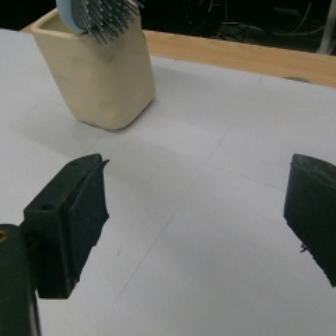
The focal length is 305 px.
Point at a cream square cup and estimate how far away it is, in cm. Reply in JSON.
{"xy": [98, 70], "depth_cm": 26.4}
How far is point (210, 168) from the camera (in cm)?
27.2
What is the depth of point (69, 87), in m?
0.295
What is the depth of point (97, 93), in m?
0.280
